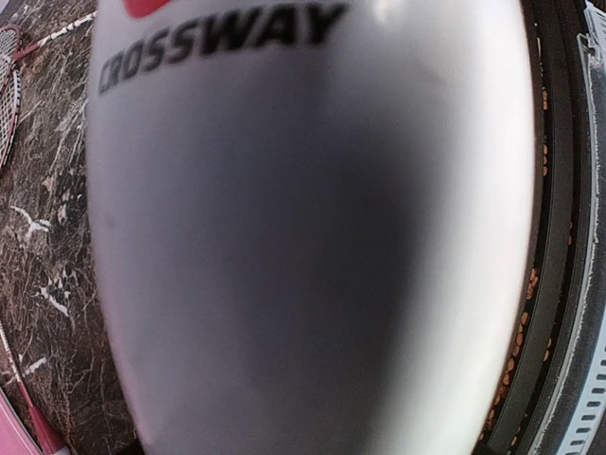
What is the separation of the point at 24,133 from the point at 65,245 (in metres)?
0.141

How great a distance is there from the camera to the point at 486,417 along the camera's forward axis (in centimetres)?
16.3

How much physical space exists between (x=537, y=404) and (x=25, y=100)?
0.523 m

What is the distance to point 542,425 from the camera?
5.96 inches

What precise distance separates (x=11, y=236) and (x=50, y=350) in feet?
0.366

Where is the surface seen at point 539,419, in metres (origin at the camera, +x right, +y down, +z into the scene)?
(0.169, 0.132, 0.153)

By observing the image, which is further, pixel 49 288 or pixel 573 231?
pixel 49 288

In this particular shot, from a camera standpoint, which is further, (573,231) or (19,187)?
(19,187)

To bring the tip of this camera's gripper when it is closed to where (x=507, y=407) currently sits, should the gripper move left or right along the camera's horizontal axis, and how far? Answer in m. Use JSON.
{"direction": "right", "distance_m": 0.139}

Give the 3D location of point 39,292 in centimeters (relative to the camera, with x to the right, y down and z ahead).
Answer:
(-21.2, 5.3, 20.9)

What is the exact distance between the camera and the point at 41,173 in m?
0.222

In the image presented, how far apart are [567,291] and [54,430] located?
0.418 metres

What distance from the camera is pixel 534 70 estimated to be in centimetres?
18.4

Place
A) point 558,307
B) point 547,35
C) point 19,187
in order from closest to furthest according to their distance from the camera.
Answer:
point 558,307 → point 547,35 → point 19,187

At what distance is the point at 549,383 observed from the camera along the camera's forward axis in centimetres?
15.7

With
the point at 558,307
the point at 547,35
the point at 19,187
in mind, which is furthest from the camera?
the point at 19,187

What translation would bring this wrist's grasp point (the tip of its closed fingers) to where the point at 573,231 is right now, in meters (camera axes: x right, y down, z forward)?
(0.192, -0.052, 0.076)

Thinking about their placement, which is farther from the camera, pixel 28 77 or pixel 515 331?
pixel 28 77

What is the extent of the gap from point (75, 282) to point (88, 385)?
0.262 ft

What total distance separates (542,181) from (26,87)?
47.6 centimetres

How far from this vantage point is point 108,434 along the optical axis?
0.616ft

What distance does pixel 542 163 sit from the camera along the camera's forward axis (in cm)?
17.7

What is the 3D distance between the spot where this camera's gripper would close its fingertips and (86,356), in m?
0.195

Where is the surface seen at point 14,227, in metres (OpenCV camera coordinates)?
(-0.256, -0.002, 0.220)

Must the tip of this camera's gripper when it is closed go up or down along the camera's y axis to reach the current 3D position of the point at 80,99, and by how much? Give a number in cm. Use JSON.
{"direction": "up", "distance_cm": 16.7}

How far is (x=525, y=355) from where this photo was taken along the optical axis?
16.4cm

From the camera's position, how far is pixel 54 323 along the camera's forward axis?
203 millimetres
